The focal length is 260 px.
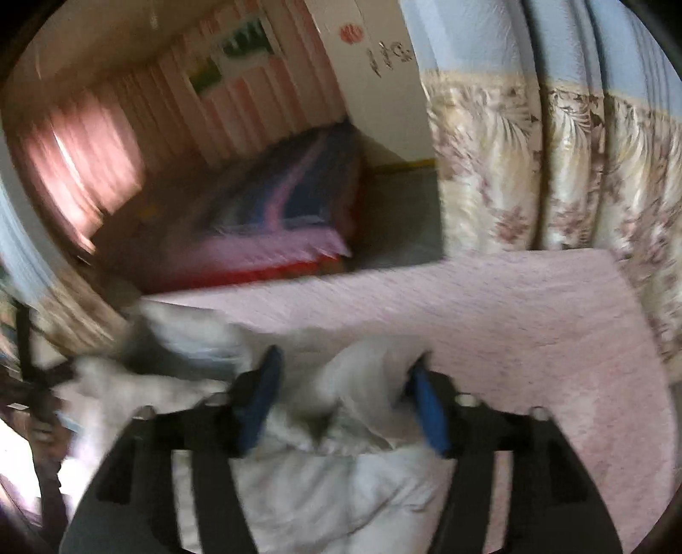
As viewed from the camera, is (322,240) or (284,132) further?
(284,132)

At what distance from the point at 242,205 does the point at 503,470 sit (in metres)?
1.486

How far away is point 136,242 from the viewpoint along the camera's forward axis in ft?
6.313

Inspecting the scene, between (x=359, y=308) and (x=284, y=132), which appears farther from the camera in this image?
(x=284, y=132)

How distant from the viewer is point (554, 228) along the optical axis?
0.876ft

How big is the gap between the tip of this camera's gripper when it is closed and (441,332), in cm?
16.6

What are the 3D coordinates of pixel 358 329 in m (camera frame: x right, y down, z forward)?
(0.019, 0.057, 0.300)

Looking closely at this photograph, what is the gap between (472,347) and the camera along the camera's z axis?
232 mm

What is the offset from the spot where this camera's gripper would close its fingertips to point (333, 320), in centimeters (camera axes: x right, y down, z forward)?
(-1.3, 1.3, 19.3)

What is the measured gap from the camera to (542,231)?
27.9 centimetres

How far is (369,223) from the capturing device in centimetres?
175.0

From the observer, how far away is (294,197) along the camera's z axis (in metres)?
1.176

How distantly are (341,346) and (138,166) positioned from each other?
312.2cm

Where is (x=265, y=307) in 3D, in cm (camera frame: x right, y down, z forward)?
(-11.6, 4.1, 38.2)

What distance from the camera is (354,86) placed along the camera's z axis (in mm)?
1730

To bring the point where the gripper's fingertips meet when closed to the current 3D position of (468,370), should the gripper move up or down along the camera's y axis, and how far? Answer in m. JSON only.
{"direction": "down", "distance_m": 0.049}

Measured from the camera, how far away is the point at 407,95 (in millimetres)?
1705

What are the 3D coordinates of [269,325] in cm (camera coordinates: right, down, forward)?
(-10.1, 6.3, 35.1)

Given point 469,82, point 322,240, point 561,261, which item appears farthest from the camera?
point 322,240

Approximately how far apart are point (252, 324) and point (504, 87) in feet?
1.389

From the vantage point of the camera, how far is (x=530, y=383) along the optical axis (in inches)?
7.13

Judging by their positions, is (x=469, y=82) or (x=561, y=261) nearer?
(x=469, y=82)

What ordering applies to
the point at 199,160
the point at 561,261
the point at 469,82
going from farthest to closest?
the point at 199,160, the point at 561,261, the point at 469,82

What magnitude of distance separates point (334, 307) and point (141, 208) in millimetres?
2794

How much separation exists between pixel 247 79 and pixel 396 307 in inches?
121.30

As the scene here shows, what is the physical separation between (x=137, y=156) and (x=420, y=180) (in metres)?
2.948

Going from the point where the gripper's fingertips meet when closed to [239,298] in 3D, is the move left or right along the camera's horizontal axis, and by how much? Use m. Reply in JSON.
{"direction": "left", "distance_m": 0.176}
